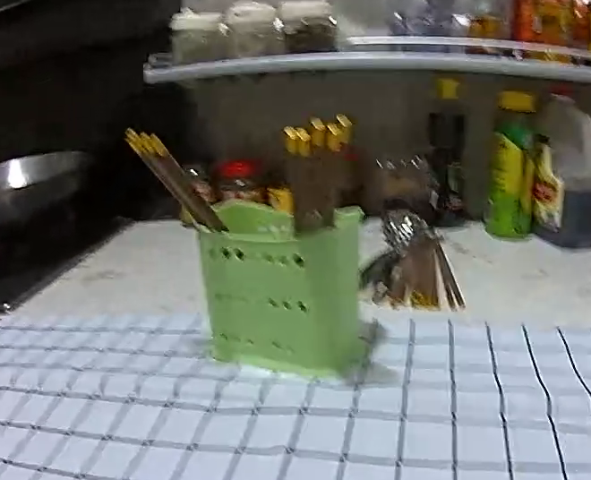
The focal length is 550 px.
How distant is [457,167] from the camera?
2.886ft

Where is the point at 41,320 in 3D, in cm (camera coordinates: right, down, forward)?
(-33.6, 8.3, 66.8)

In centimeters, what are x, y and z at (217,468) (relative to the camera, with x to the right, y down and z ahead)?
(-6.1, 15.8, 36.8)

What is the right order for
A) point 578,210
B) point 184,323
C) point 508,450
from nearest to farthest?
point 508,450
point 184,323
point 578,210

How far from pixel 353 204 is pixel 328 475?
62.4cm

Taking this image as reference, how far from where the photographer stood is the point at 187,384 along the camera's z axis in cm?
47.7

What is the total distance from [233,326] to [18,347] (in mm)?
290

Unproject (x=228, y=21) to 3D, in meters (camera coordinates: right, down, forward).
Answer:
(-0.120, -0.356, 0.845)

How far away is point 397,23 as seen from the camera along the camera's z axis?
808mm

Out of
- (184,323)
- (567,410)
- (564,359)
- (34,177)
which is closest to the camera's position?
(567,410)

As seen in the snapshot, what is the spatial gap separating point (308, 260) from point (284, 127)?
569mm

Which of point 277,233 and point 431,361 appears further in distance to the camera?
point 277,233

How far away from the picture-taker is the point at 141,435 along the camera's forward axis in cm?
41.3

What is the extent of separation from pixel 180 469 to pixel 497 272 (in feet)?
1.671

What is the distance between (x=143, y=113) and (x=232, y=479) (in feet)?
2.652

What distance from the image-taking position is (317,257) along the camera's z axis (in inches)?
17.66

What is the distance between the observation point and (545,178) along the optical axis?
805 millimetres

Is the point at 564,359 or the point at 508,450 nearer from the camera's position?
the point at 508,450

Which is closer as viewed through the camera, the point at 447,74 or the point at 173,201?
the point at 447,74

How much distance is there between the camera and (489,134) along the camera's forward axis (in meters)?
0.871

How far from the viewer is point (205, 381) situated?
1.567 ft

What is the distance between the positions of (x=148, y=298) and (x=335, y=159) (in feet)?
1.302

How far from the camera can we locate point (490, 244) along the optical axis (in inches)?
32.39
